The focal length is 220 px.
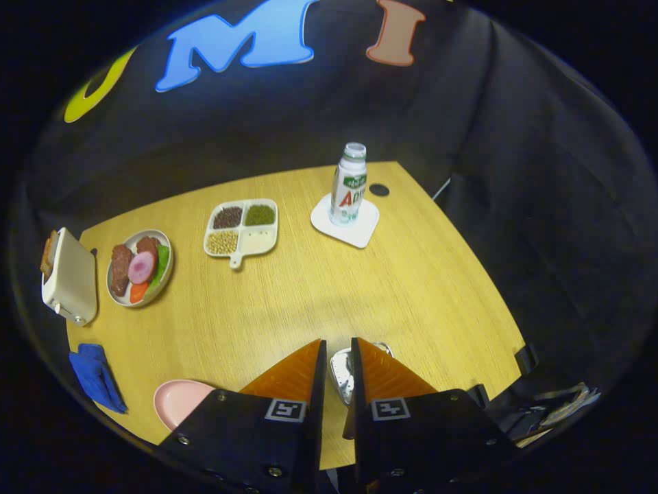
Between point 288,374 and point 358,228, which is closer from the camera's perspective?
point 288,374

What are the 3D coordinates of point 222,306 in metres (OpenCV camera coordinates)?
(-0.191, 0.118, 0.356)

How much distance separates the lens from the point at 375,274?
1.409 feet

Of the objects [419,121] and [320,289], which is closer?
[320,289]

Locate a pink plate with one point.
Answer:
(179, 402)

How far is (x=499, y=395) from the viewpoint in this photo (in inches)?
9.85

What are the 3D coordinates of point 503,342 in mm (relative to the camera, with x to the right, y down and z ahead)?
(377, 234, 336)

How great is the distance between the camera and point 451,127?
0.57 m

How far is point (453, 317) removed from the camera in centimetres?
37.5

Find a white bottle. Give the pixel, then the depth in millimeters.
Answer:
(349, 184), 387 millimeters

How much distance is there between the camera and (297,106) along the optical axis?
1.421 feet

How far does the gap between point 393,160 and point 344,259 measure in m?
0.46

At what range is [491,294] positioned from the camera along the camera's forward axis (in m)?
0.42

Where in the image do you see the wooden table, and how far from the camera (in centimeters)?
[323,288], 39.9 centimeters

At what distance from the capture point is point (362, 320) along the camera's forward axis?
362 millimetres

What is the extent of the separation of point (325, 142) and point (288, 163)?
0.12 metres

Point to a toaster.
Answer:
(70, 277)

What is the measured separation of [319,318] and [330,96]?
56.4 centimetres

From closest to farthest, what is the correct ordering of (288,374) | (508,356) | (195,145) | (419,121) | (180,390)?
1. (288,374)
2. (180,390)
3. (508,356)
4. (195,145)
5. (419,121)

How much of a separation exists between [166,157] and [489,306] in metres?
0.88

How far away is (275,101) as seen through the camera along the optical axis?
0.41 metres

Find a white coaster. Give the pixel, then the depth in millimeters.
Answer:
[347, 232], 485 millimeters

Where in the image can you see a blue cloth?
(95, 376)
